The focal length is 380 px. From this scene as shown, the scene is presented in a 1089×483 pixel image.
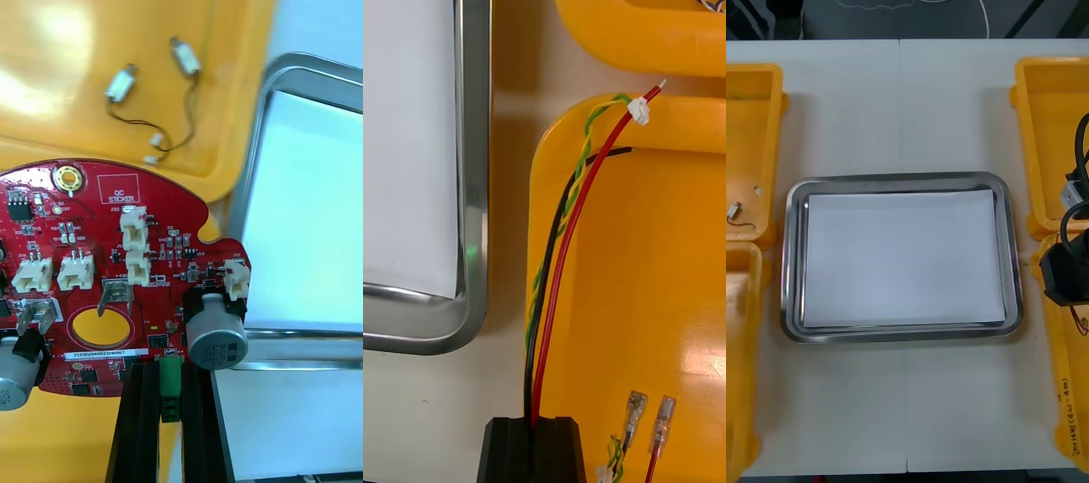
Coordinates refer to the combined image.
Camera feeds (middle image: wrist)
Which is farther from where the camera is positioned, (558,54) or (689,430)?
(689,430)

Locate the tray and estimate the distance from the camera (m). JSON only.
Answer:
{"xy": [471, 129], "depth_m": 0.150}

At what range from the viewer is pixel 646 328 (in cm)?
21.6

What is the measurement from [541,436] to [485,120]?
0.370 feet

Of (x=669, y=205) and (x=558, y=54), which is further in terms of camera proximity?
(x=669, y=205)

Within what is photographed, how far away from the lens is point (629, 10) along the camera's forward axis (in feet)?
0.327

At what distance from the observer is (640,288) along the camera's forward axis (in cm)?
20.6

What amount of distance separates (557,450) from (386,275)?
0.157m

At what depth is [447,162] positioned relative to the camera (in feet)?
0.606

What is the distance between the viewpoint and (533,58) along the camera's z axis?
16.9 cm

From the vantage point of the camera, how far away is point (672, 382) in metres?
0.229

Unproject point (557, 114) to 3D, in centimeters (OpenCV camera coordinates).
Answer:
(0.6, -5.9, 17.7)

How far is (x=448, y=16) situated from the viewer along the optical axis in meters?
0.159

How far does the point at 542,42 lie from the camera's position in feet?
0.543

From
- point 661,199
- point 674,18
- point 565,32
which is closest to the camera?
point 674,18

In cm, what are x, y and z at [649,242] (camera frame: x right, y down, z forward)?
(5.3, 0.1, 19.6)

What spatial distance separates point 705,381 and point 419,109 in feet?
0.714

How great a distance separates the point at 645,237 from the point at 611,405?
4.56 inches
